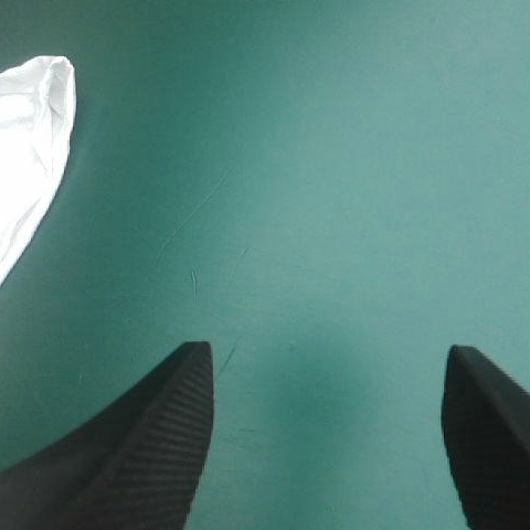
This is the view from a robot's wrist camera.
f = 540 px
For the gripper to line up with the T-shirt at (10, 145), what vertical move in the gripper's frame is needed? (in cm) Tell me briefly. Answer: 0.6 cm up in the tool frame.
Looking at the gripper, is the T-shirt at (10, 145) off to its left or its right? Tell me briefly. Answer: left
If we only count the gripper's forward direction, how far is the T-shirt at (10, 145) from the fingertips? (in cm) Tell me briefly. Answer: Approximately 24.5 cm.
